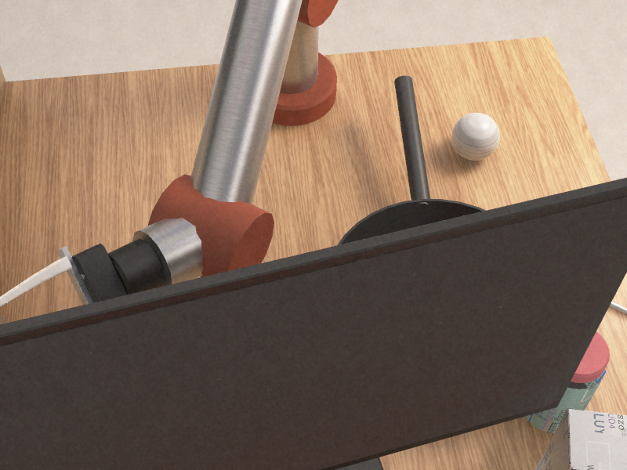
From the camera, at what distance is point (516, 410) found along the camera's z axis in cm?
79.4

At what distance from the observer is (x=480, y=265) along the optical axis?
0.58m

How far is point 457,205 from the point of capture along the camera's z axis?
1.02m

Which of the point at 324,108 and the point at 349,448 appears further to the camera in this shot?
the point at 324,108

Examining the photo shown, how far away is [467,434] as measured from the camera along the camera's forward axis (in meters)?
0.91

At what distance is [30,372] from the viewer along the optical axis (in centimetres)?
52.3

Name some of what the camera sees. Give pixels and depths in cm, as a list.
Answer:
- ball [476, 136]: 107.7 cm

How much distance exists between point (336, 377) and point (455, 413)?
0.531 ft

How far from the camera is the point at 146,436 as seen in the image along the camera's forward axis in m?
0.63

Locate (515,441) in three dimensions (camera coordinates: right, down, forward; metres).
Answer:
(0.197, 0.202, 0.906)

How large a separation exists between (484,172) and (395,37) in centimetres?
128.4

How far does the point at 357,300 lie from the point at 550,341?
8.09 inches

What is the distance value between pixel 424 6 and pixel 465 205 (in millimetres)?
1488

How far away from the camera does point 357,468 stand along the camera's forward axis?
87.6 centimetres

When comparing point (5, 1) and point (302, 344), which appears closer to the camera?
point (302, 344)

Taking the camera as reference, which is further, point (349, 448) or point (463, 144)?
point (463, 144)

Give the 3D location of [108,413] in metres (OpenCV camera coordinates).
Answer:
(-0.130, 0.114, 0.588)

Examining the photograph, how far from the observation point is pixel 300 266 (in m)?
0.52
